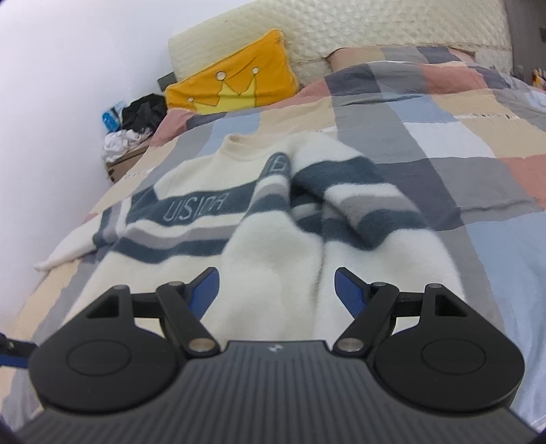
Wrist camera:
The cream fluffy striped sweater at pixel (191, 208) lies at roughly 467 millimeters from the camera.
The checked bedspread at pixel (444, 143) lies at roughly 428 millimeters from the camera.
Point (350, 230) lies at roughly 270 millimeters from the camera.
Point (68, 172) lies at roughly 1002 millimeters from the camera.
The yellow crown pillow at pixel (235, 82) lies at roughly 1016 millimeters from the camera.
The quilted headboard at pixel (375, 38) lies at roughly 885 millimeters from the camera.
